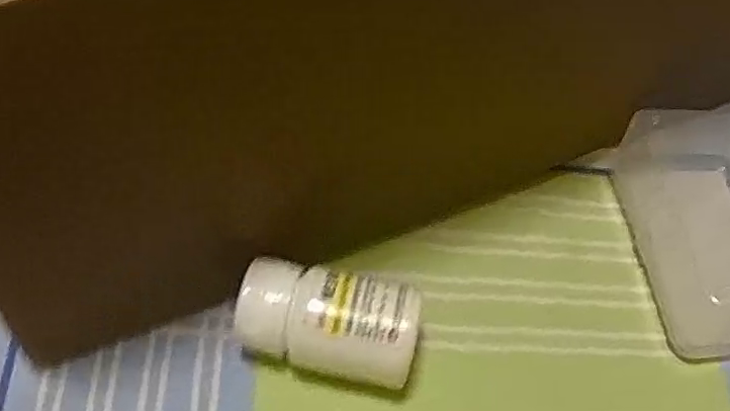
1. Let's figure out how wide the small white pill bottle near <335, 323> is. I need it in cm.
Around 2.7cm.
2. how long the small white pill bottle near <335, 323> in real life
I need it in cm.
Around 4.7cm.
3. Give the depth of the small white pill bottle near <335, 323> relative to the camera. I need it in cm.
Around 19.2cm.
